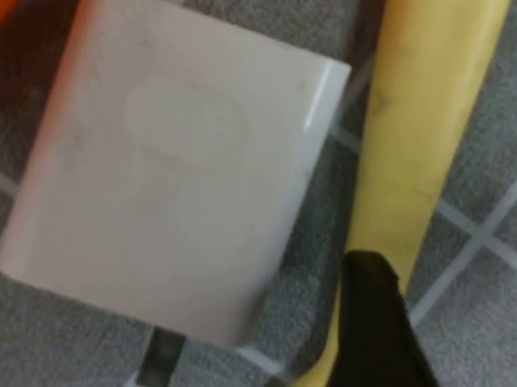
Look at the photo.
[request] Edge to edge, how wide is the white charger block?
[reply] 4.3 centimeters
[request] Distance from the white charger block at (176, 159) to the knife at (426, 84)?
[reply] 4.9 centimeters
